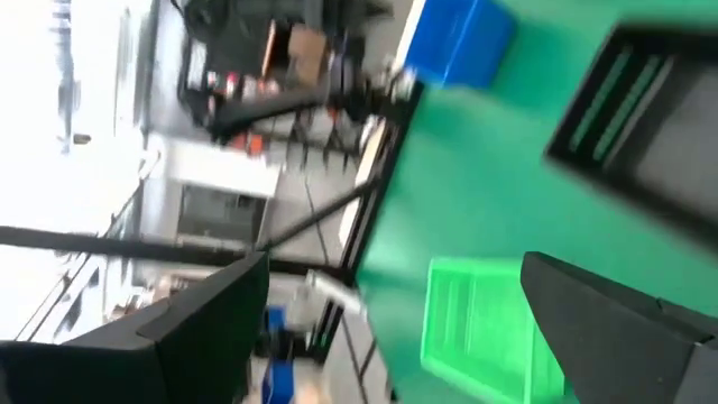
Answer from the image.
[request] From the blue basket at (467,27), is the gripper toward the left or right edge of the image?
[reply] left
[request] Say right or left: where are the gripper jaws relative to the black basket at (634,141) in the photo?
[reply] left
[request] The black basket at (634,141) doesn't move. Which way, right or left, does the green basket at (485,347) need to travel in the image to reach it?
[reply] right
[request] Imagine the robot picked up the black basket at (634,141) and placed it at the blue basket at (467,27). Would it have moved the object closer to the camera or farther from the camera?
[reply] farther
